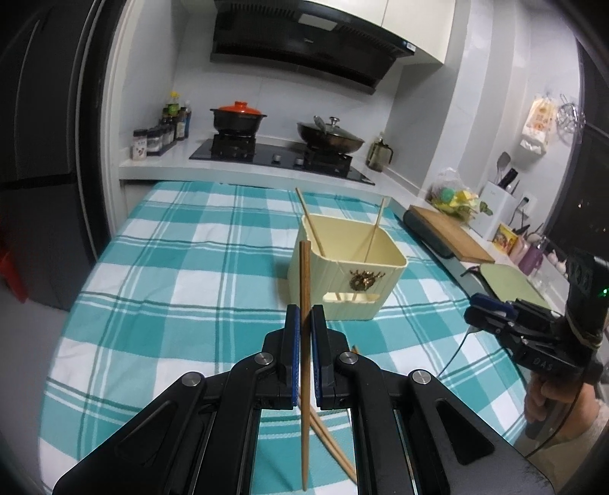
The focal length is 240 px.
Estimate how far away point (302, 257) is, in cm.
14.4
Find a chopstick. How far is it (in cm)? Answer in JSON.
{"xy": [305, 245], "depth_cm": 14.8}
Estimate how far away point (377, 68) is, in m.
0.880
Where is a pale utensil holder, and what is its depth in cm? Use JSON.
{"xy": [339, 272], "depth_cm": 30.7}
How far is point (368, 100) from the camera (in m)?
1.125
